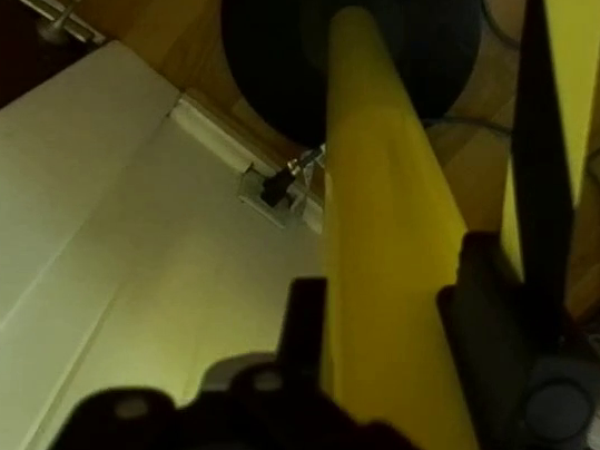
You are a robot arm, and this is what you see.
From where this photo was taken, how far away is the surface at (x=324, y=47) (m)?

approximately 1.099 metres

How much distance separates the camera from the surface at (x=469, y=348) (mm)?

approximately 177 millimetres

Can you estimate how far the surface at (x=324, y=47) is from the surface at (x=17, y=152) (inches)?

approximately 19.0 inches

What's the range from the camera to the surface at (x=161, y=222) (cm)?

approximately 83.8 centimetres

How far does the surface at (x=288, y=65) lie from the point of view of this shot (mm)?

approximately 1106 millimetres

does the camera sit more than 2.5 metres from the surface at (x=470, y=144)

no

